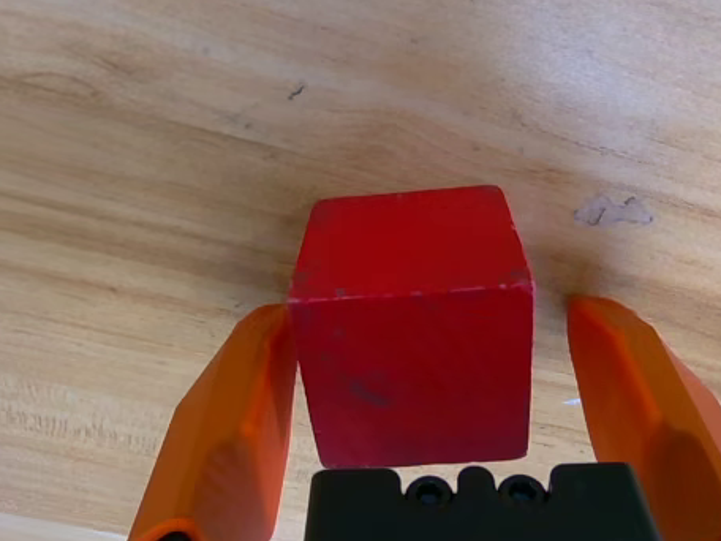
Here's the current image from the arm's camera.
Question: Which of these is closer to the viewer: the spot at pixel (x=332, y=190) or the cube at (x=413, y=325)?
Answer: The cube at (x=413, y=325) is nearer.

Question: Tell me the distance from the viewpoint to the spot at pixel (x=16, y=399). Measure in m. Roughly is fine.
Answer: 0.17 m from the camera.

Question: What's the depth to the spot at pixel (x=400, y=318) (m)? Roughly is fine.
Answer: Depth: 0.10 m.

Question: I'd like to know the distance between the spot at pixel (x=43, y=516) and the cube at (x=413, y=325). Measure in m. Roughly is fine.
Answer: I'd say 0.16 m.

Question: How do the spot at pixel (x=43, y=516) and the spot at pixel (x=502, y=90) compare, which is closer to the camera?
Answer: the spot at pixel (x=502, y=90)

